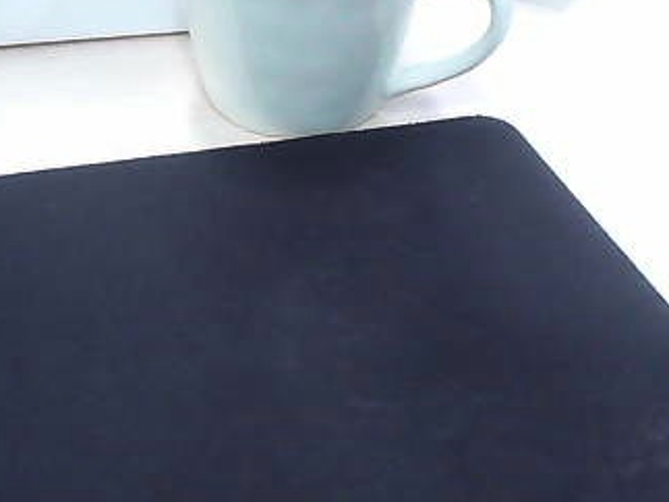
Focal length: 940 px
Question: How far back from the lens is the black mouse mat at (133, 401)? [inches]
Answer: 10.5

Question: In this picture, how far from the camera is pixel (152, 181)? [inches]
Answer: 14.0

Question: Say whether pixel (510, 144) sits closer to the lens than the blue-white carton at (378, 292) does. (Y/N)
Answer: not found

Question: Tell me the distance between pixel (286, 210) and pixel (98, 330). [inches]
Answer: 3.5

